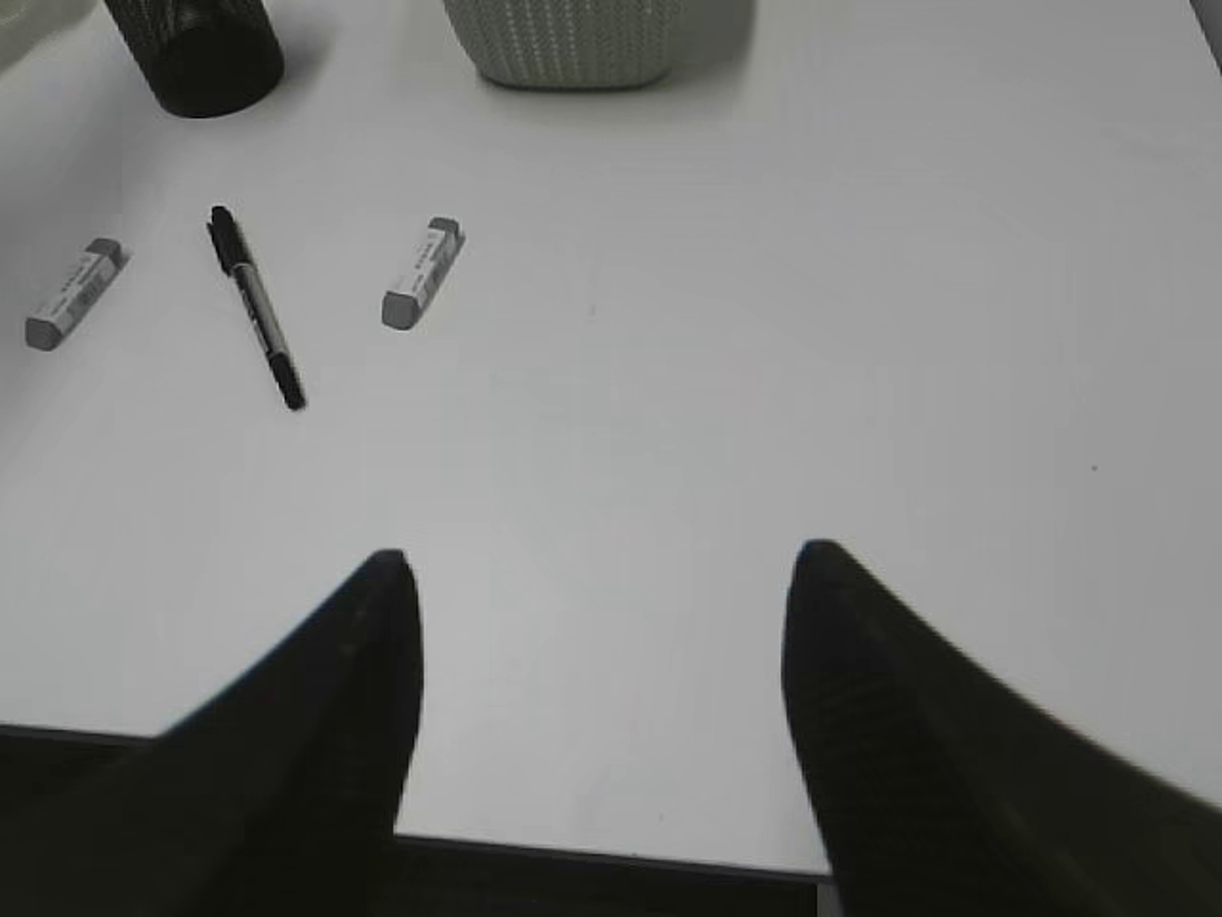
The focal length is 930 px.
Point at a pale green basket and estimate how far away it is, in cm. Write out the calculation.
Location: (575, 39)
Endpoints: (463, 45), (680, 45)
Size in the image = 680 − 463 = 217 px
Physical size ≈ 11.8 cm
Depth = focal length × physical size / size in the image = 930 × 11.8 / 217 = 50.6 cm
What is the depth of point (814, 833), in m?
0.304
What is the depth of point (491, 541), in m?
0.371
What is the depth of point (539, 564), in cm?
36.5
